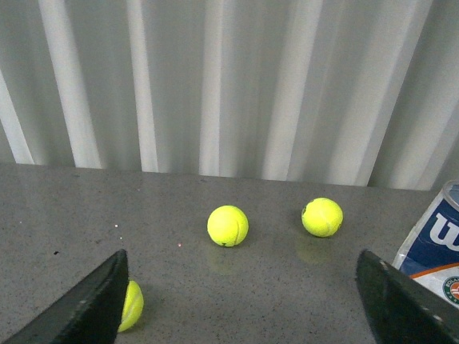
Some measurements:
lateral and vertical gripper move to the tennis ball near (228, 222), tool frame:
1.9 cm right and 21.8 cm down
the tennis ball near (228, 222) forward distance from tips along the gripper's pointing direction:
34.0 cm
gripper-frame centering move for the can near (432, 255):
22.0 cm right and 14.6 cm down
